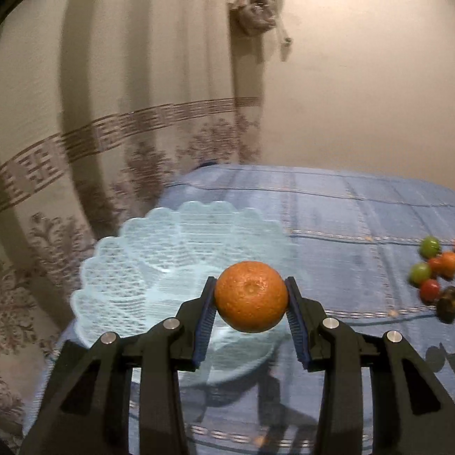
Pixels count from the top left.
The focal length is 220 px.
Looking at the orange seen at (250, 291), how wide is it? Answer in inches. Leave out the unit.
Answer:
1.4
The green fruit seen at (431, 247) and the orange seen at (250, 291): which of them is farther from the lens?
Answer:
green fruit
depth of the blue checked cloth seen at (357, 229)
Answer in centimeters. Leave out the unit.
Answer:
29.9
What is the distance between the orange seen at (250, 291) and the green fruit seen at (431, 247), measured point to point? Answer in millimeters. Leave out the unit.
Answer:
287
